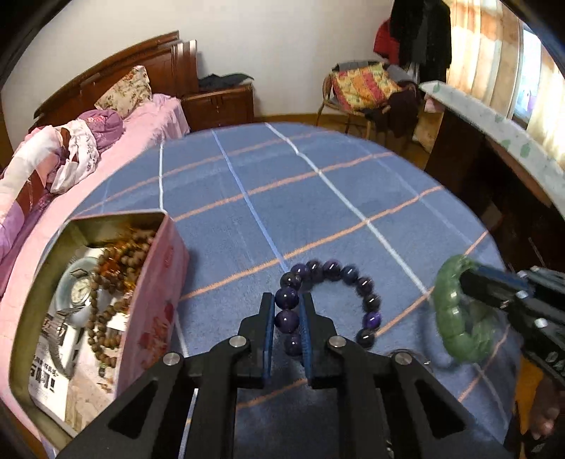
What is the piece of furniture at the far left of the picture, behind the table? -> It is a bed with a wooden headboard.
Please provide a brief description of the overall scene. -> The photo shows a bedroom with a cloth-covered table in the foreground, on which beads and an open box of assorted items rest. Black gripper parts reach in from the lower edge and the right side. A bed, a wooden bedside unit and a chair with a patterned cushion stand in the background.
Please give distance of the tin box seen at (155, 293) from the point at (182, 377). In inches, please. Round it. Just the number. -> 3
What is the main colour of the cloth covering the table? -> Blue
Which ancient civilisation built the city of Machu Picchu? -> Machu Picchu was built by the Inca civilisation.
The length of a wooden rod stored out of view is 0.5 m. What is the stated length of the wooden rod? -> 0.5 m
